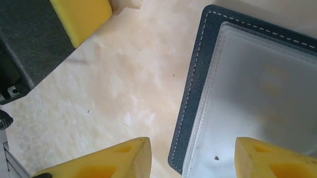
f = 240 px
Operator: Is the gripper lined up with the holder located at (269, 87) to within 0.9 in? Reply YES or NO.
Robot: NO.
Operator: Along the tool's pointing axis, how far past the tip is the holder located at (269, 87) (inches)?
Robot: 0.5
